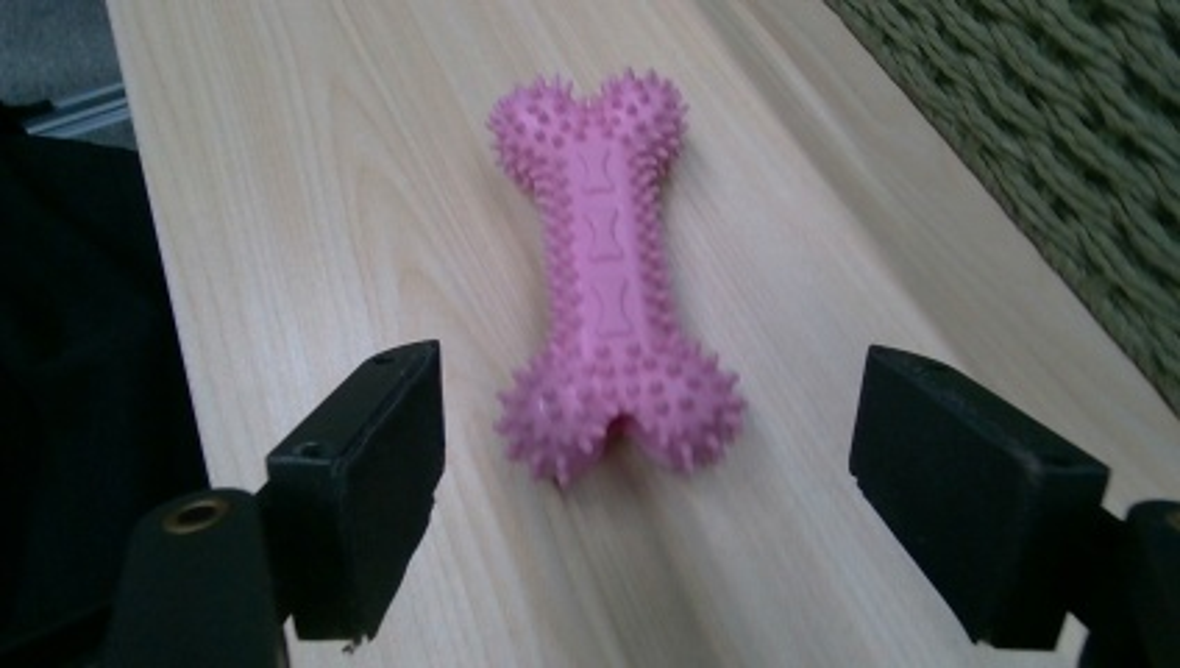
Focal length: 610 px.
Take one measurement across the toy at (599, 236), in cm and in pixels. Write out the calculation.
Real size ≈ 9.4 cm
Opposite edges: (584, 99), (622, 428)
Size in pixels = √((622 − 584)² + (428 − 99)²) = 331 px
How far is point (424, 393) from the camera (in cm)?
8.9
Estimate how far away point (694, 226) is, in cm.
18.7
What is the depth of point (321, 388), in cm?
17.2
